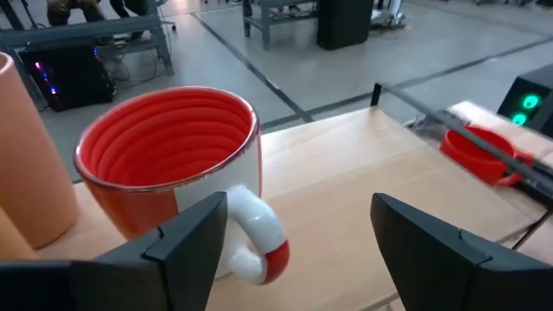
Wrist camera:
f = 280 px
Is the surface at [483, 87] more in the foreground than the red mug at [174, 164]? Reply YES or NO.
NO
